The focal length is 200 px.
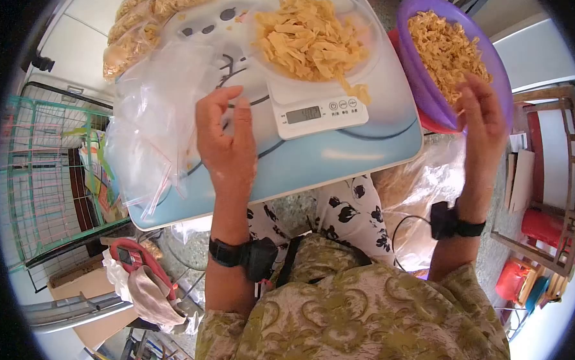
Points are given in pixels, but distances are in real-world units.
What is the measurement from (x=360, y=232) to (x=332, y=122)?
0.711 feet

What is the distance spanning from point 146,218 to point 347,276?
37.6cm

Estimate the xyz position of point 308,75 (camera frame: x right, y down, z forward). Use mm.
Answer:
(23, -120, 206)

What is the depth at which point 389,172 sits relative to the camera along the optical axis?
43.7cm

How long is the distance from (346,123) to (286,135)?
8.7cm

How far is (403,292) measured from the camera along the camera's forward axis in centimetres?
19.0

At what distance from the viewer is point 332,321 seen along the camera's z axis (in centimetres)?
19.4

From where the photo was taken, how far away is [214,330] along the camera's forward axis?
207 millimetres

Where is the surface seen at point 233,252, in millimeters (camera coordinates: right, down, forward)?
(-74, 97, 249)

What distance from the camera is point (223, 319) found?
226 mm

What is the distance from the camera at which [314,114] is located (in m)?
0.270

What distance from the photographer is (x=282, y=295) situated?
241mm

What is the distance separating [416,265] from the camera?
0.432 m

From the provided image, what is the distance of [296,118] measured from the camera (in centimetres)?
26.7

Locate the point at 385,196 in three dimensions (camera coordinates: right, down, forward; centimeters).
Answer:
(24.1, 4.0, 44.8)
